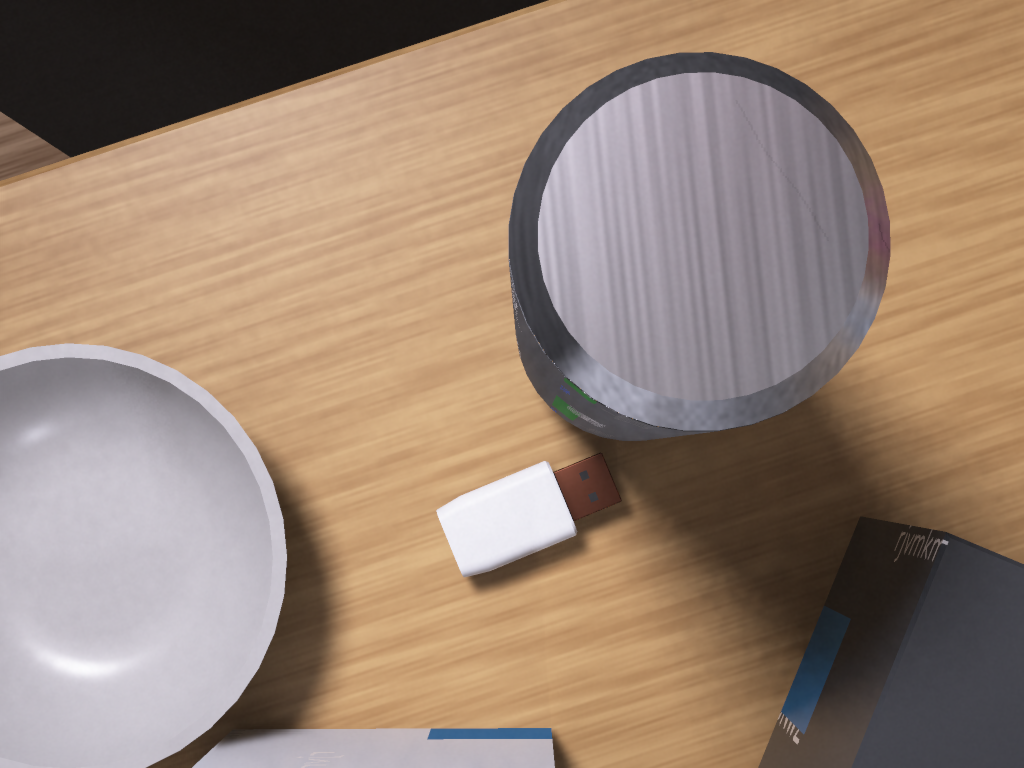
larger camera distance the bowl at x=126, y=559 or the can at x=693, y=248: bowl
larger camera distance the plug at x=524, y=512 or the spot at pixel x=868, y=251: plug at x=524, y=512
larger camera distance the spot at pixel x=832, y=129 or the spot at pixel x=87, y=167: spot at pixel x=87, y=167
